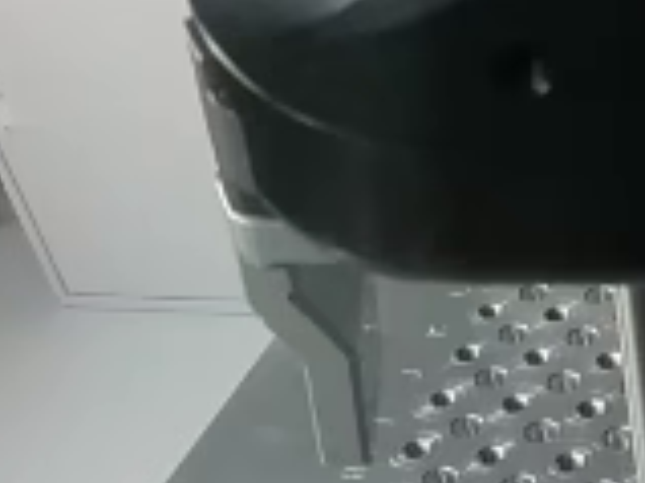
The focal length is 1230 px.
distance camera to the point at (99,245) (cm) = 178
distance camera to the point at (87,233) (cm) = 177
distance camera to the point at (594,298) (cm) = 34
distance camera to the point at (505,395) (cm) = 32
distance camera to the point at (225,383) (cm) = 162
